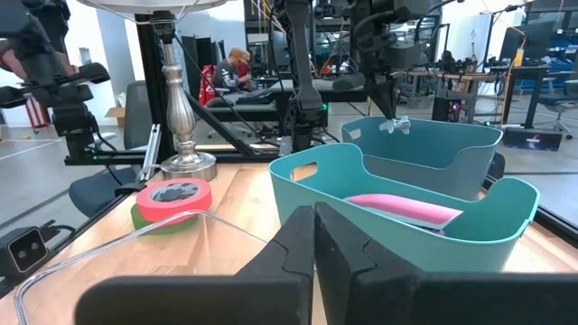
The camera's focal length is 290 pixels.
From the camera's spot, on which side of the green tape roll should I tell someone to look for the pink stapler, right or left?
Right.
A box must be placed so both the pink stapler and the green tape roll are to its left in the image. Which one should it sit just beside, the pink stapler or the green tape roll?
The pink stapler.
